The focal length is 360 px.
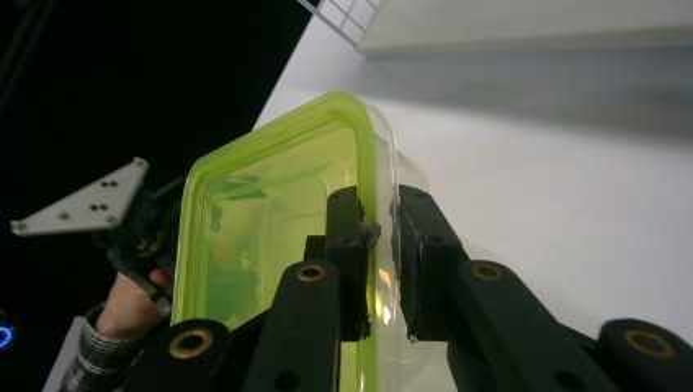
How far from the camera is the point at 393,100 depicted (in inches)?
11.23

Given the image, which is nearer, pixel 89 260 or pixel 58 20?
pixel 58 20

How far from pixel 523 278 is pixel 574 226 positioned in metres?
0.031

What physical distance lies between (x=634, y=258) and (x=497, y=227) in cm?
5.7

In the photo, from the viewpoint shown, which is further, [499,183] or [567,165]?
[499,183]

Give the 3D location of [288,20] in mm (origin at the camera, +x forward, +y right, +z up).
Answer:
(1111, -180, 550)

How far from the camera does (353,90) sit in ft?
1.105

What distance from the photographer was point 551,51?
19.0 cm

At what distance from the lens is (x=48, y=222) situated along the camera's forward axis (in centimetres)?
24.9

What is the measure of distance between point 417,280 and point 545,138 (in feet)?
0.451

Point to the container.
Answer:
[270,203]

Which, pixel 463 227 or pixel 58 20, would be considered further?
pixel 58 20

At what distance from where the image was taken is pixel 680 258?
12.4 cm

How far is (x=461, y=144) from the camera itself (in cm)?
21.5

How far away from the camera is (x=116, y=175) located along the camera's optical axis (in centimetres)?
28.4

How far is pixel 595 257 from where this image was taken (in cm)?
14.2

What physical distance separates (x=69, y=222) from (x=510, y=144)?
29.9 centimetres

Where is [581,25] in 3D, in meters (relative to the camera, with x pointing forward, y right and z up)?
(0.167, 0.112, 0.081)
